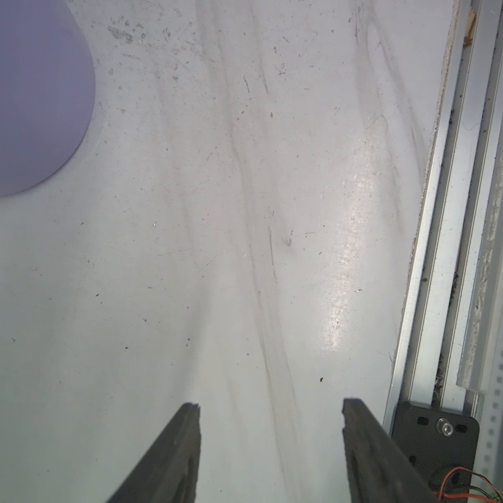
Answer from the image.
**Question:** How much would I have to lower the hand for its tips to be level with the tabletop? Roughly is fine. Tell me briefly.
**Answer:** The drop is 132 mm.

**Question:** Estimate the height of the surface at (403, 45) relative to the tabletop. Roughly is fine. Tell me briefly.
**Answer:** It's 0 mm up.

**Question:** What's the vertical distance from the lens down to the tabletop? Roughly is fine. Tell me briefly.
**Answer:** The camera is at 227 mm.

